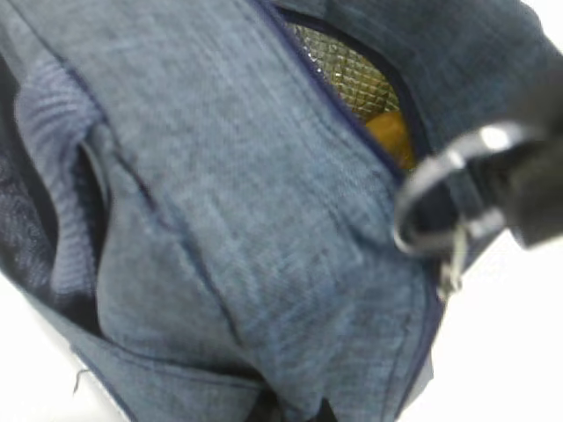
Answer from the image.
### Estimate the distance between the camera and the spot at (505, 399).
That's 250 mm.

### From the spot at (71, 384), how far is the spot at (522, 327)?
269 mm

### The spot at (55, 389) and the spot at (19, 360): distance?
28 mm or so.

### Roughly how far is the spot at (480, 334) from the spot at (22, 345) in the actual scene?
Roughly 272 mm.

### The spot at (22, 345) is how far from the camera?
Maybe 254 mm.

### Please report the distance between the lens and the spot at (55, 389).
Looks like 244 mm.

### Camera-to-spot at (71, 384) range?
Its depth is about 245 mm.

